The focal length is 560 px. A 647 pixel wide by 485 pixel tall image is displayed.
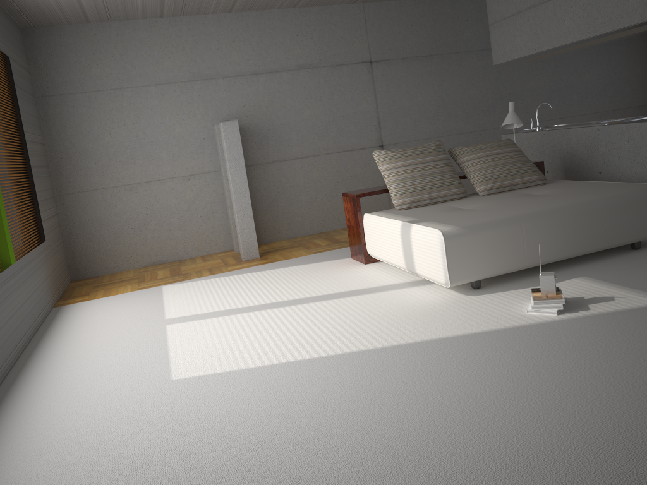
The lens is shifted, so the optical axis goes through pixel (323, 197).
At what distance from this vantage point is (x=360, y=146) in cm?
808

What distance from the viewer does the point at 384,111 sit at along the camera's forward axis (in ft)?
26.8

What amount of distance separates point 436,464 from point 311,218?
5853mm

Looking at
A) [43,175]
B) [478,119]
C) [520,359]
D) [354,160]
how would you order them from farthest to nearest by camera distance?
[478,119] → [354,160] → [43,175] → [520,359]

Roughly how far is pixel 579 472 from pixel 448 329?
1.56 metres

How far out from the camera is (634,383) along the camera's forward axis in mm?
2539

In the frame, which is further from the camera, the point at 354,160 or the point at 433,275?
the point at 354,160

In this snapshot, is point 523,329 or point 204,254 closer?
point 523,329

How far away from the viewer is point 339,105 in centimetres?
795

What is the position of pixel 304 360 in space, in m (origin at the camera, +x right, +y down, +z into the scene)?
(-0.11, 0.98, 3.36)

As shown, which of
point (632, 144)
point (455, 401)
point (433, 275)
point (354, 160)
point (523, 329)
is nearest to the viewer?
point (455, 401)

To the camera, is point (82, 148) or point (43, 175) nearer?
point (43, 175)

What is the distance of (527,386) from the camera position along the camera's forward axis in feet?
8.70

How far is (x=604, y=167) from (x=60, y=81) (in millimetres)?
6440

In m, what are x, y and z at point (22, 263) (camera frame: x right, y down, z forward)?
(-2.59, 0.57, 4.81)

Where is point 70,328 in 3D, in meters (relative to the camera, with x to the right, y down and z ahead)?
(-2.19, 1.13, 4.83)

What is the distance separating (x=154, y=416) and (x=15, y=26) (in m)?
5.31

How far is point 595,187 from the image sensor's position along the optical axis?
505 centimetres

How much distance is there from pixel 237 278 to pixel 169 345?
1.85 m

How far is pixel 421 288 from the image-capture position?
4.49 metres

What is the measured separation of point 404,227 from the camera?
4.64 meters

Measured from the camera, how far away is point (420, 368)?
3018 millimetres

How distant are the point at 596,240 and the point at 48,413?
4059mm
